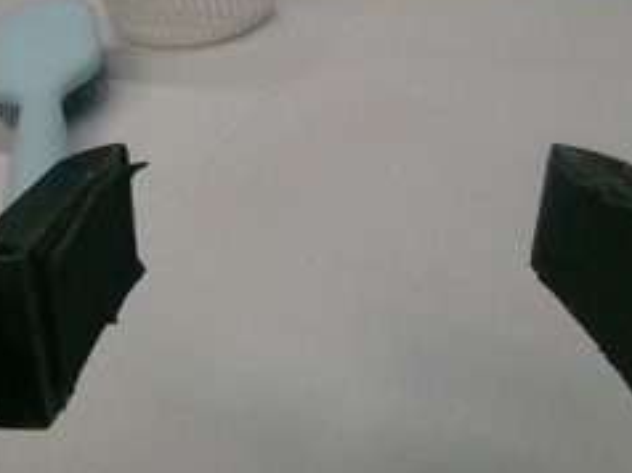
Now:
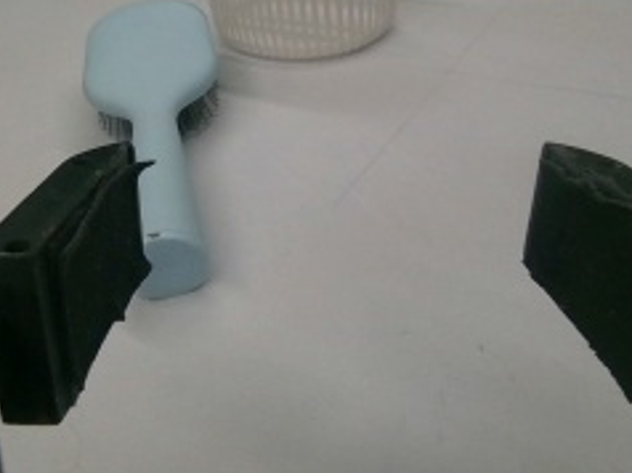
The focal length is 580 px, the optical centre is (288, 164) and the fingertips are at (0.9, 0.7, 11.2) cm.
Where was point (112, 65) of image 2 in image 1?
[3, 57]
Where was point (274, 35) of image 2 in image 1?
[163, 26]
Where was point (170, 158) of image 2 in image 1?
[52, 137]
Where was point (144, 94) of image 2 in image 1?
[31, 81]
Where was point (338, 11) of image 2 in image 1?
[224, 1]
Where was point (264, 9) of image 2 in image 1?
[157, 4]
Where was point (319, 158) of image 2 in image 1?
[196, 127]
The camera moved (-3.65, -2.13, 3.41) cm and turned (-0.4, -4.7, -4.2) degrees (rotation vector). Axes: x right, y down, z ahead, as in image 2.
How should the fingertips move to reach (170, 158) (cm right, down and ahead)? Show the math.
Same point in image 1: (52, 137)
Lens distortion: small
With the camera's turn undone = (52, 137) rotated by (0.4, 4.7, 4.2) degrees = (108, 119)
Shift in x = 108 − 170 = -62 px
Pixels from centre = 108 − 288 = -180 px
Depth = (focal length × move right − pixels from centre × move ahead) ÷ shift = (580 × (-3.65) − (-180) × 3.41) ÷ (-62) = (-2117 − (-613.8)) ÷ (-62) = -1503.2 ÷ (-62) = 24.2 cm
Right of the camera = (x − centre x) × depth ÷ focal length = (170 − 288) × 24.2 ÷ 580 = -4.9 cm
Down from the camera = (y − centre y) × depth ÷ focal length = (158 − 164) × 24.2 ÷ 580 = -0.3 cm
Offset = (right, down, depth) − fingertips = (-4.9, -0.3, 24.2) − (0.9, 0.7, 11.2) = (-5.8, -1.0, 13.0) cm
Is that point where the fingertips would close? no
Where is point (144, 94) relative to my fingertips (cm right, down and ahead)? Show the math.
Same point in image 1: (31, 81)
Lens distortion: small
With the camera's turn undone = (31, 81) rotated by (0.4, 4.7, 4.2) degrees = (92, 63)
Shift in x = 92 − 144 = -52 px
Pixels from centre = 92 − 288 = -196 px
Depth = (focal length × move right − pixels from centre × move ahead) ÷ shift = (580 × (-3.65) − (-196) × 3.41) ÷ (-52) = (-2117 − (-668.36)) ÷ (-52) = -1448.64 ÷ (-52) = 27.9 cm
Right of the camera = (x − centre x) × depth ÷ focal length = (144 − 288) × 27.9 ÷ 580 = -6.9 cm
Down from the camera = (y − centre y) × depth ÷ focal length = (94 − 164) × 27.9 ÷ 580 = -3.4 cm
Offset = (right, down, depth) − fingertips = (-6.9, -3.4, 27.9) − (0.9, 0.7, 11.2) = (-7.8, -4.1, 16.7) cm
Is that point where the fingertips would close? no
